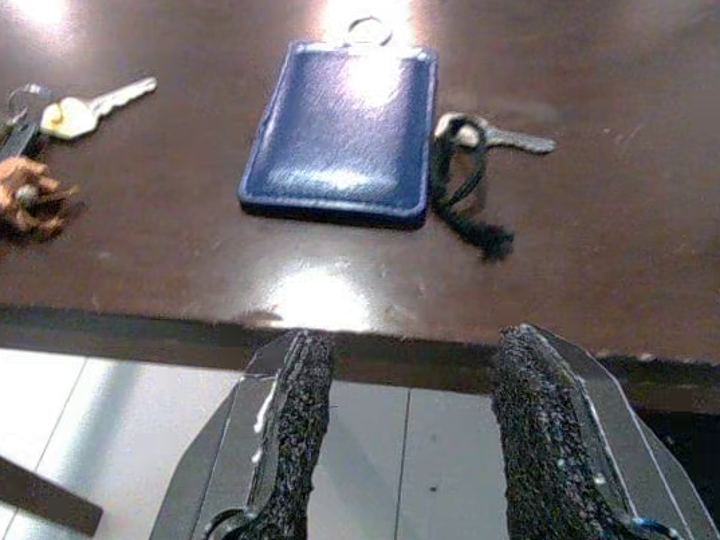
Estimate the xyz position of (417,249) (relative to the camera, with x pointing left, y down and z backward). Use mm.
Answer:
(-21, -7, -195)

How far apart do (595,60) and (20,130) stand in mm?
259

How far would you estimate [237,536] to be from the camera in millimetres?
64

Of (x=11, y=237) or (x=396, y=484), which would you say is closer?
(x=11, y=237)

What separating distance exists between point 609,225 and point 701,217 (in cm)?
3.6

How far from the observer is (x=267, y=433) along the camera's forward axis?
2.94 inches

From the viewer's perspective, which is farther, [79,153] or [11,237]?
[79,153]

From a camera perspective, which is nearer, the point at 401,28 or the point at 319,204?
the point at 319,204

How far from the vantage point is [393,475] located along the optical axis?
32.37 inches

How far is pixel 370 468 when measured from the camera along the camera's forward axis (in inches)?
32.61

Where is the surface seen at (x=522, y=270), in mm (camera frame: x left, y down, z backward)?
(-57, 0, -191)

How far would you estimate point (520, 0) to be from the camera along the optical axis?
29.6 cm

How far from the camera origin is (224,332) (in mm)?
182

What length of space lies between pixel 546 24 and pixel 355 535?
717 mm

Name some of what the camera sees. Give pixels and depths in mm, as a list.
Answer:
- pouch (342, 129): 220 mm

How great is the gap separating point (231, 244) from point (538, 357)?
13.2 cm

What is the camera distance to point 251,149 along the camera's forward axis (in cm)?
22.5

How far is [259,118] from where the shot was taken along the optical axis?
0.24 meters
